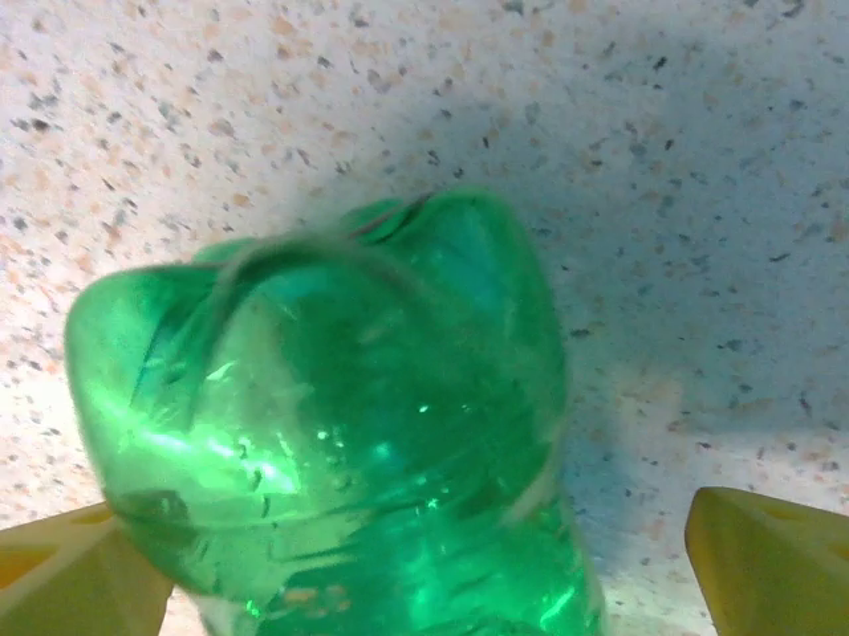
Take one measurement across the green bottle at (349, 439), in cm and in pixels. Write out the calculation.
Actual size: about 7.8 cm
Edge pixels: (99, 478), (564, 406)
Size in the image = sqrt((564 - 99)^2 + (478 - 406)^2) = 471 px
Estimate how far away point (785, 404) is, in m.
0.104
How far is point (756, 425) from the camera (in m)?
0.106
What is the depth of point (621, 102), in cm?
9.1
